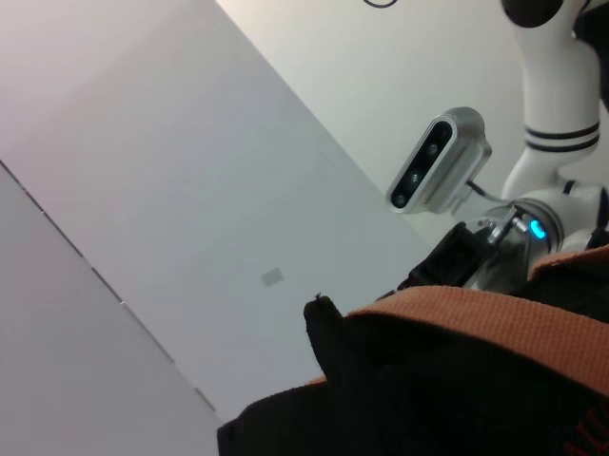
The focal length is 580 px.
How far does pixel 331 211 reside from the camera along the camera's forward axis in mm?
836

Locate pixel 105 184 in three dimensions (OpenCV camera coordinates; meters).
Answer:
(-0.291, -0.070, 0.878)

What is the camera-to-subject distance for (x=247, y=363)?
85.1cm

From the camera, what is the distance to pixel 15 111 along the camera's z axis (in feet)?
2.939

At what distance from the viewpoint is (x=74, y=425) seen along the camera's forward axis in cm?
67.1

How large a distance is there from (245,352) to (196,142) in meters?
0.320

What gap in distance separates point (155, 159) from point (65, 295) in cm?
23.4

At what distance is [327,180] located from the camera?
0.837 m

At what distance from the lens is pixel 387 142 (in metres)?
0.828

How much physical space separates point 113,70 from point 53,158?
0.161m

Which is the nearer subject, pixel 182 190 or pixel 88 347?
pixel 88 347

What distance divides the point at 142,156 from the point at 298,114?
0.794ft

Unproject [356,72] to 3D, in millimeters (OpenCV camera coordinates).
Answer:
(84, -228, 835)

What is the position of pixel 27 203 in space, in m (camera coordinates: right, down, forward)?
(-0.407, -0.041, 0.879)

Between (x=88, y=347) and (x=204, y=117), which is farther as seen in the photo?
(x=204, y=117)

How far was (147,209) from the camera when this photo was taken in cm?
87.0

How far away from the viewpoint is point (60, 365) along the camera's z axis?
0.710m

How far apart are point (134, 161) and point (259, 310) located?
0.953 feet

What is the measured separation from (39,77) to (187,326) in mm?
442

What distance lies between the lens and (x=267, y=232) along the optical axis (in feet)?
2.779
